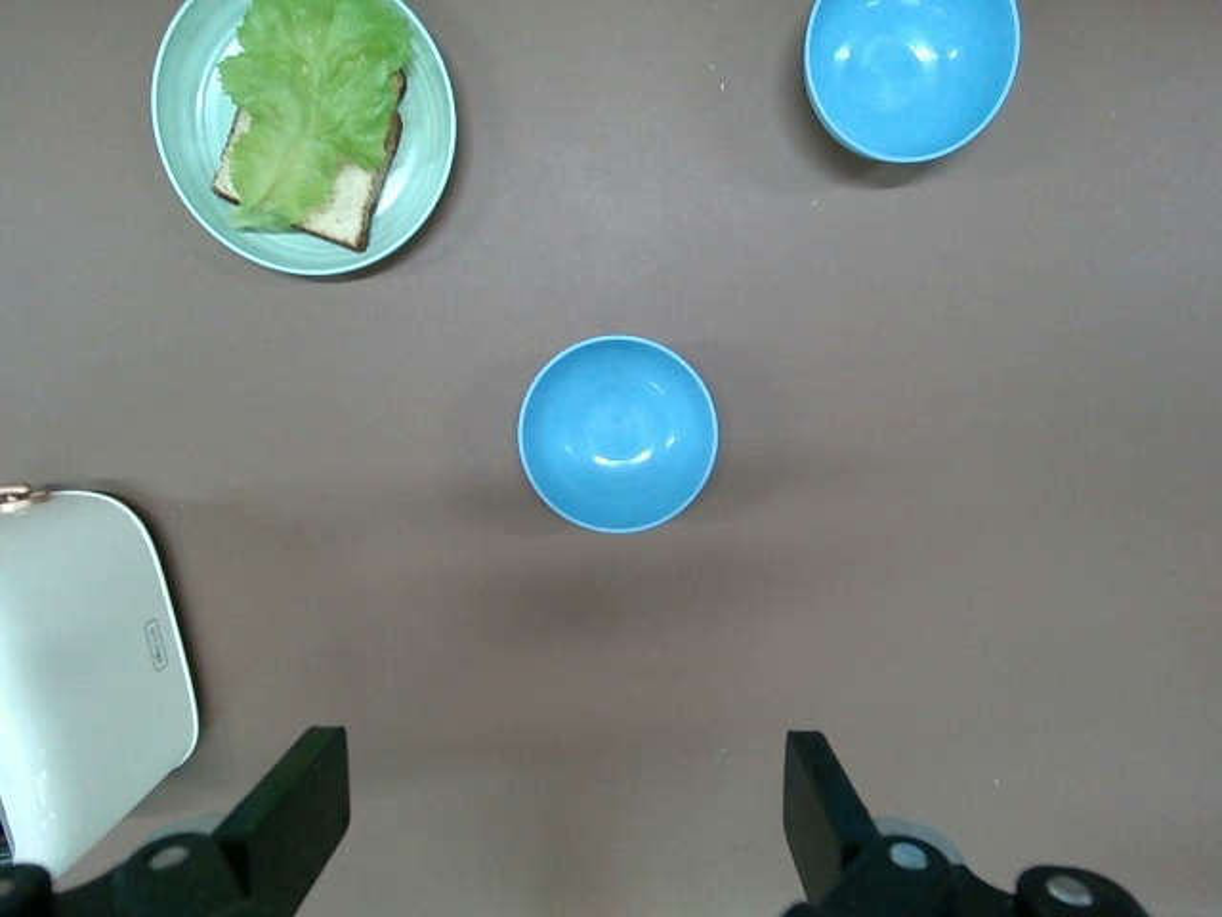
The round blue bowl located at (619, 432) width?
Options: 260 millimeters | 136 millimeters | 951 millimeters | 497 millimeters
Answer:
136 millimeters
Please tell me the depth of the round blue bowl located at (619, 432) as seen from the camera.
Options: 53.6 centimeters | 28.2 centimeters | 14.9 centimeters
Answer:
53.6 centimeters
